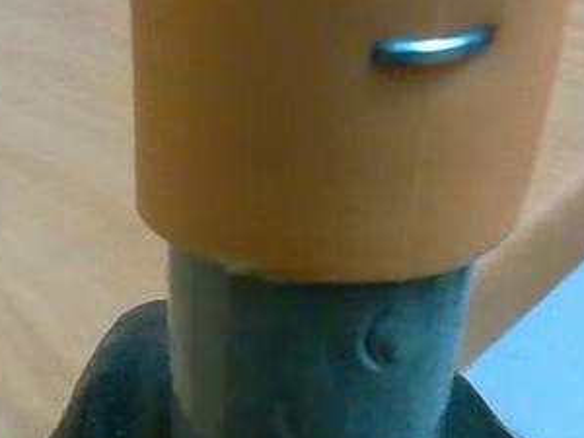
Estimate the true distance between point (x=12, y=427) and point (x=553, y=220). [inches] A rough figure will do. Write numbers in words.
Four inches.

Estimate the true distance between point (x=526, y=261) and point (x=148, y=429). [inches] A rough figure will do. Write numbers in words.
Four inches.

Estimate the true distance between point (x=65, y=108) and point (x=417, y=292). [inches] A rough figure will do. Write numbers in words.
Six inches.

How far off is point (x=417, y=292) from whoever took this picture, in inches? A rough figure will do. Write numbers in words.
Two inches.

Would point (x=12, y=427) be more than 3 inches from the camera in this shot?
Yes.

Give me the range from the camera to point (x=65, y=108). [inches] A rough figure will do. Write numbers in words.
Eight inches.

